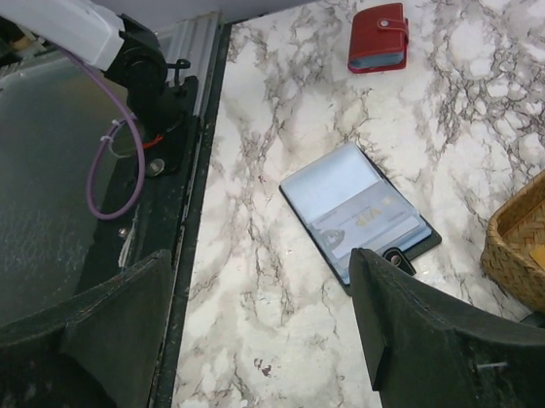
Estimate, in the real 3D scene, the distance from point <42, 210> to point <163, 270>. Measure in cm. 52.9
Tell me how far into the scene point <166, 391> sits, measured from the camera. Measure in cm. 36.3
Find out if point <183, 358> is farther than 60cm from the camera No
